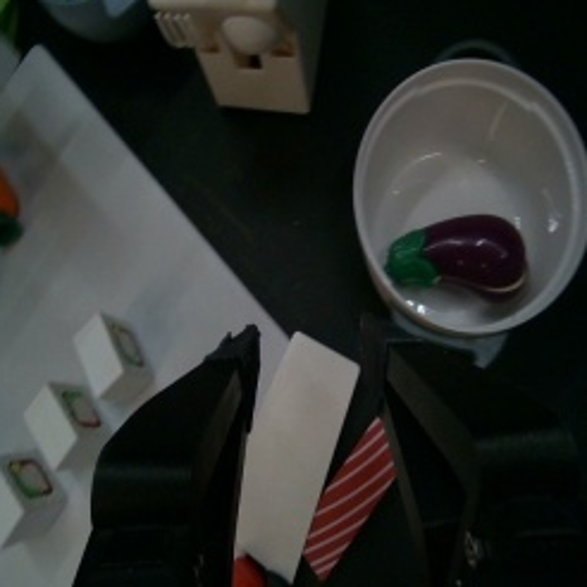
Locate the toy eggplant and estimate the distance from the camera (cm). [476, 251], 20 centimeters
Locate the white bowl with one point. [476, 132]
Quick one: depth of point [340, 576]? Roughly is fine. Point [340, 576] sits about 21 centimeters away.
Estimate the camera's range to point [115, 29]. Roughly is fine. It's about 28 centimeters away.
